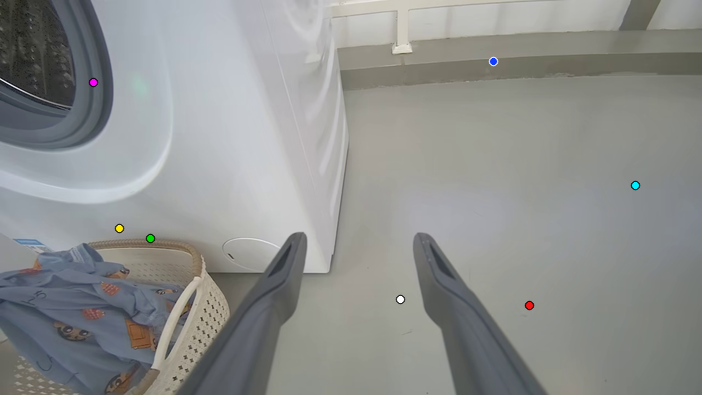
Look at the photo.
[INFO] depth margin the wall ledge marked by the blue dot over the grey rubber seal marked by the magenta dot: 61.0 cm.
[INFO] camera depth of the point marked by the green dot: 40.6 cm.
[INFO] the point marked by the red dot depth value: 39.0 cm.
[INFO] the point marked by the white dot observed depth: 42.0 cm.
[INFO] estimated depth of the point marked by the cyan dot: 50.9 cm.
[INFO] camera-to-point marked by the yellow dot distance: 39.3 cm.
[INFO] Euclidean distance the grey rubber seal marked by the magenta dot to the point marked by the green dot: 24.6 cm.
